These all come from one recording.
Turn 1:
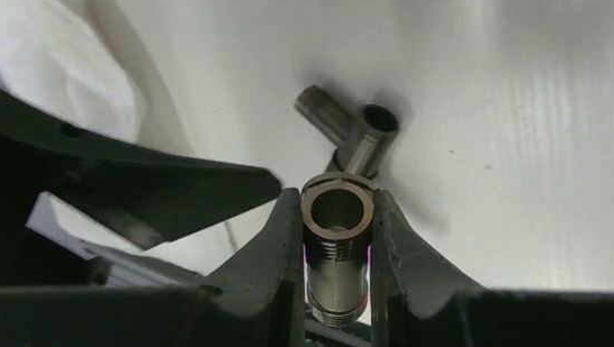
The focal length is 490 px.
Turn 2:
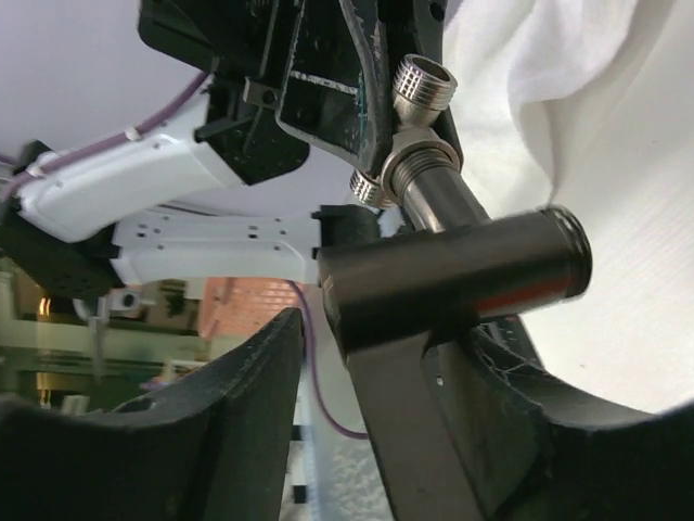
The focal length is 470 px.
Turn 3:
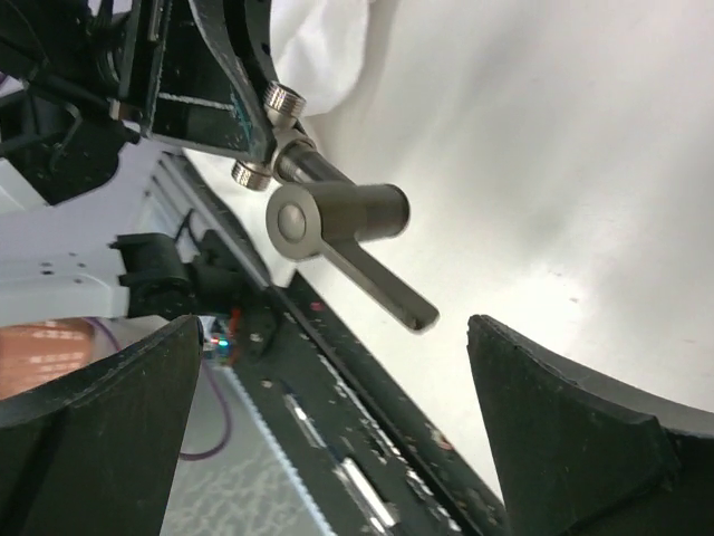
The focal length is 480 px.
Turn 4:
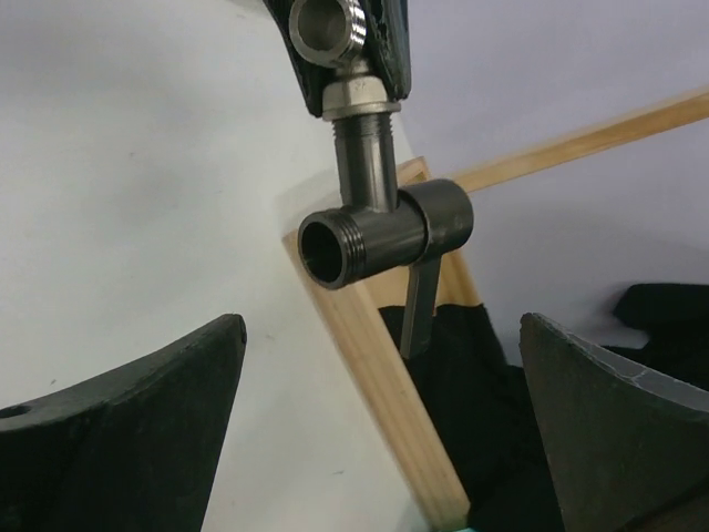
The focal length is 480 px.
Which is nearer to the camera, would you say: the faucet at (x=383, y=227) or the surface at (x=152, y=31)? The faucet at (x=383, y=227).
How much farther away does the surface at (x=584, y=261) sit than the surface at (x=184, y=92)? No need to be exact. 25 cm.
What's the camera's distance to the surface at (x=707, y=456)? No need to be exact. 6 cm.
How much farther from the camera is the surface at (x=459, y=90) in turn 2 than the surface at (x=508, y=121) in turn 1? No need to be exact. 30 cm.
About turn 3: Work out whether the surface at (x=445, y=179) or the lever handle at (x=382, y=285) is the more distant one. The surface at (x=445, y=179).
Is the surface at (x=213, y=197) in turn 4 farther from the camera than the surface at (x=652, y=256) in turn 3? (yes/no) Yes.
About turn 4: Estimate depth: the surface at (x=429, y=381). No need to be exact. 54 cm.
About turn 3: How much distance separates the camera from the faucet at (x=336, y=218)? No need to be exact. 18 cm.
